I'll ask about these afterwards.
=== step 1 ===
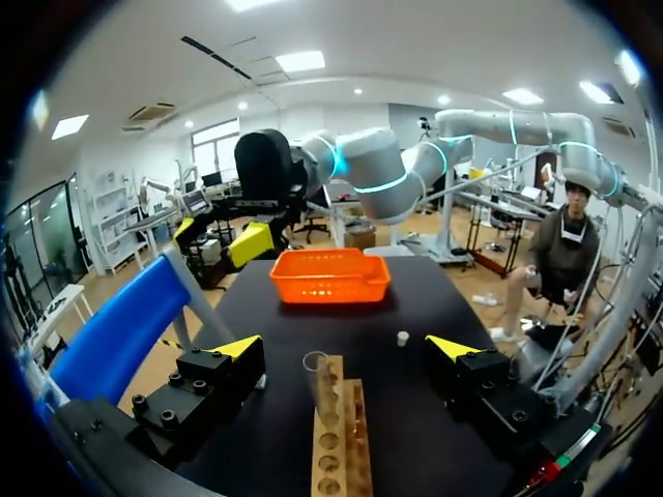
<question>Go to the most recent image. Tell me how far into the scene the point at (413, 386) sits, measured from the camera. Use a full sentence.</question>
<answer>The point at (413, 386) lies at roughly 32.4 centimeters from the camera.</answer>
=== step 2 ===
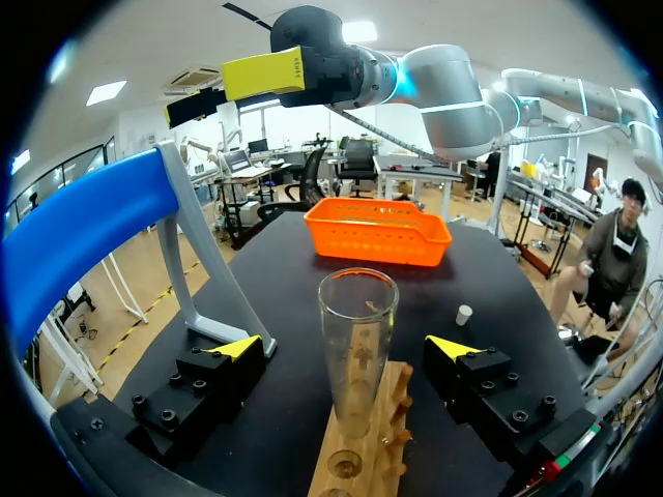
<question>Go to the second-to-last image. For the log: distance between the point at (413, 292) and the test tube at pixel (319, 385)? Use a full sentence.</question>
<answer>In the real scene, the point at (413, 292) and the test tube at pixel (319, 385) are separated by 46.4 centimeters, point to point.</answer>
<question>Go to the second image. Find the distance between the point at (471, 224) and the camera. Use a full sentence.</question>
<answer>The point at (471, 224) sits 222.3 centimeters from the camera.</answer>
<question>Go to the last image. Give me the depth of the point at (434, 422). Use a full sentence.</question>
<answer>Looking through the camera, the point at (434, 422) is about 17.2 centimeters away.</answer>
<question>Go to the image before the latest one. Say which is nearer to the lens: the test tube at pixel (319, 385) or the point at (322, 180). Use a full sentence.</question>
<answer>Between the test tube at pixel (319, 385) and the point at (322, 180), the one closer to the camera is the test tube at pixel (319, 385).</answer>
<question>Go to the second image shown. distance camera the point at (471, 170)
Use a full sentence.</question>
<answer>The point at (471, 170) is at a depth of 343.2 centimeters.</answer>
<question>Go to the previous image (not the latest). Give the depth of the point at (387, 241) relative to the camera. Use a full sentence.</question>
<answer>Looking through the camera, the point at (387, 241) is about 294.9 centimeters away.</answer>
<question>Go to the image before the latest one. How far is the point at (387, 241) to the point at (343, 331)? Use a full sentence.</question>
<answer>A straight line from the point at (387, 241) to the point at (343, 331) would be 259.1 centimeters long.</answer>
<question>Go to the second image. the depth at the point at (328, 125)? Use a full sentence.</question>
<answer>The scene depth at the point at (328, 125) is 456.3 centimeters.</answer>
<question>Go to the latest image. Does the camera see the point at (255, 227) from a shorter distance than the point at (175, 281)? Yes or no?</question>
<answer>no</answer>
